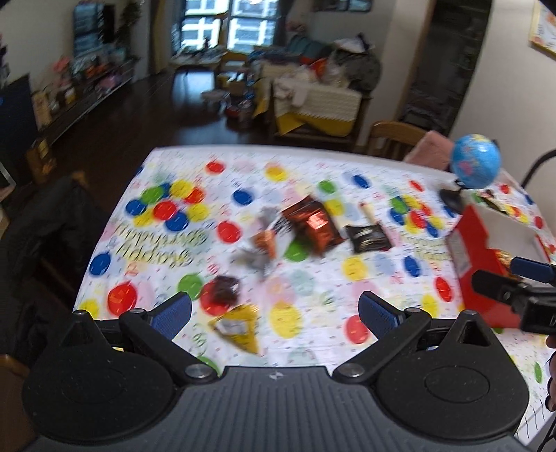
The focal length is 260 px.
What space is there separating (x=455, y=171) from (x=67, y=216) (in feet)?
2.871

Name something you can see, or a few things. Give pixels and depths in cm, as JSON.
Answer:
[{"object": "yellow packet", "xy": [236, 327], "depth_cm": 27.5}]

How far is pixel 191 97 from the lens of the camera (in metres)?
2.814

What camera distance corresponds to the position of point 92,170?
1.606m

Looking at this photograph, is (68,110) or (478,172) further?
(68,110)

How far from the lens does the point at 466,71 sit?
2.025 metres

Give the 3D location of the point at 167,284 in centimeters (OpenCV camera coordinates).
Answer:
(-14.3, 7.0, 32.0)

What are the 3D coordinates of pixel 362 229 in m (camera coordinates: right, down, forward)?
(0.145, -0.004, 0.418)

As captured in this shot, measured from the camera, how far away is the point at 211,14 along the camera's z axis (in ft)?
10.628

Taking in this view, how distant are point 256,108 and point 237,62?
8.907 feet

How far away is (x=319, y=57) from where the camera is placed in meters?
2.401

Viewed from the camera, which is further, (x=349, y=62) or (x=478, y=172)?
(x=349, y=62)

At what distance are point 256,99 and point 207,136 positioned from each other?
552 millimetres

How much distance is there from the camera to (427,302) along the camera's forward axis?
0.357 metres

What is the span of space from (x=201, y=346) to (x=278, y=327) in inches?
3.80

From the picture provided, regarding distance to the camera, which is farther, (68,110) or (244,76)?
(244,76)

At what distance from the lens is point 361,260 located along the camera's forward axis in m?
0.400

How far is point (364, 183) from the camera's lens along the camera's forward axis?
56.5 centimetres
